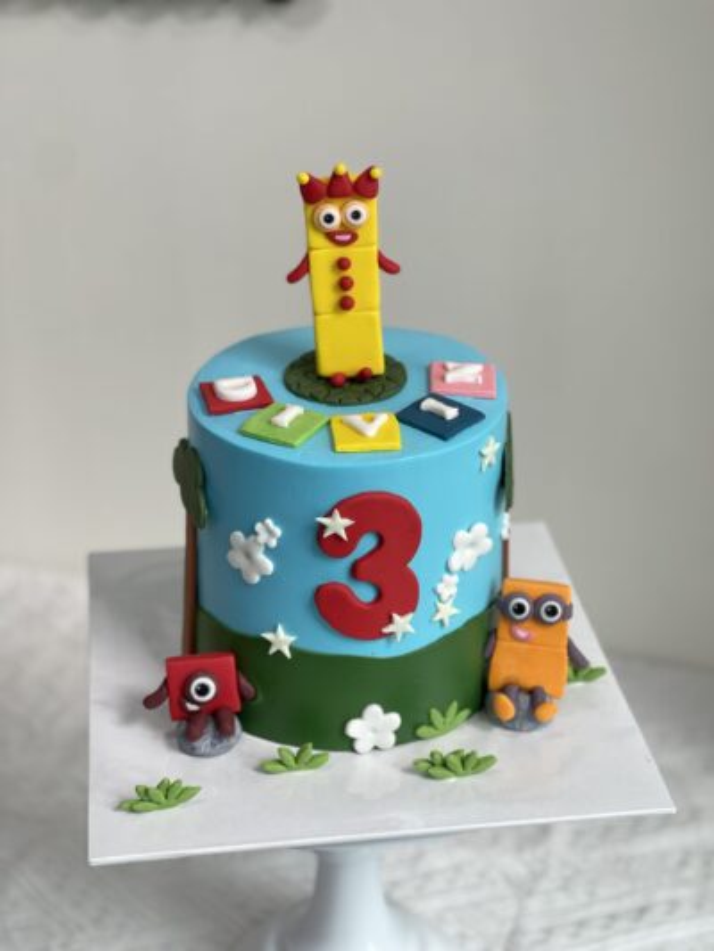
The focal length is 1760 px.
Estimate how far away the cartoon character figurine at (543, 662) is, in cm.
87.3
